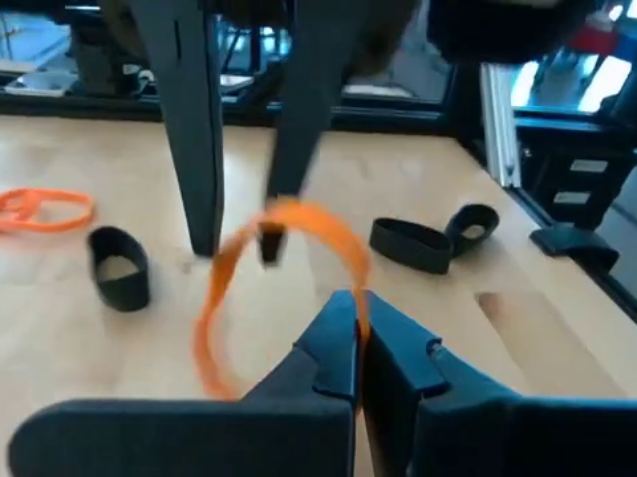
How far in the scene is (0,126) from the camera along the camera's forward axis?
374 mm

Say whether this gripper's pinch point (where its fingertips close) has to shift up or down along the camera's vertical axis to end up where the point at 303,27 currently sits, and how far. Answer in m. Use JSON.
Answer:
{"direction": "up", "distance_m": 0.066}

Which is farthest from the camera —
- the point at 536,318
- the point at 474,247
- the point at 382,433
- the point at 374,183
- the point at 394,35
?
the point at 374,183

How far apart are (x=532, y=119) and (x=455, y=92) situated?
0.12 meters

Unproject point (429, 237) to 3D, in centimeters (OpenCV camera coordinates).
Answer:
(7.0, 0.0, 27.4)

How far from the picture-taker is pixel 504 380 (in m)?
0.21

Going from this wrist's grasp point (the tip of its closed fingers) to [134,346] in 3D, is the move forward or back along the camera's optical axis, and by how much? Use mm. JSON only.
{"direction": "forward", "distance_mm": 89}

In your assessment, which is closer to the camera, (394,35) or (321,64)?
(321,64)

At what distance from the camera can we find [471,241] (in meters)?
0.28

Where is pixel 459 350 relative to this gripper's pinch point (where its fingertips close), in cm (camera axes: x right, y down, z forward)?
(6.3, 3.7, 10.9)

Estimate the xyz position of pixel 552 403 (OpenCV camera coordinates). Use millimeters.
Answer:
(19, 14, 36)

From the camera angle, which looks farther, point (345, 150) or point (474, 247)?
point (345, 150)

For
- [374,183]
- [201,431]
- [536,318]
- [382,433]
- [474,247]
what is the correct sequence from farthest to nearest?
[374,183]
[474,247]
[536,318]
[382,433]
[201,431]

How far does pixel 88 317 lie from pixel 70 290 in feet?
0.08

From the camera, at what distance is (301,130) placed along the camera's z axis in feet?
0.31

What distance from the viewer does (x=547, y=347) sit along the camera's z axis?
22.7 cm

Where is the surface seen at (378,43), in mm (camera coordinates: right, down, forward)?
(17, -54, 119)

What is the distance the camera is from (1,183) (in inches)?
11.76

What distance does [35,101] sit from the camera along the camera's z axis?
390 millimetres

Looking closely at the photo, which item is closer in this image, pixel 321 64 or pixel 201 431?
pixel 201 431

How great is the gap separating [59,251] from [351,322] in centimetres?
22.6

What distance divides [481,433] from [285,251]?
23.3cm

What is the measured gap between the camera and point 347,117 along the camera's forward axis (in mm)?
448

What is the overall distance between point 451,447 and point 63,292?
0.23 m

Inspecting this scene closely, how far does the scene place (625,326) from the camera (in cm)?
24.7

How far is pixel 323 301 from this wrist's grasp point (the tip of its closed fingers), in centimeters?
12.9

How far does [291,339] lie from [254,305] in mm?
31
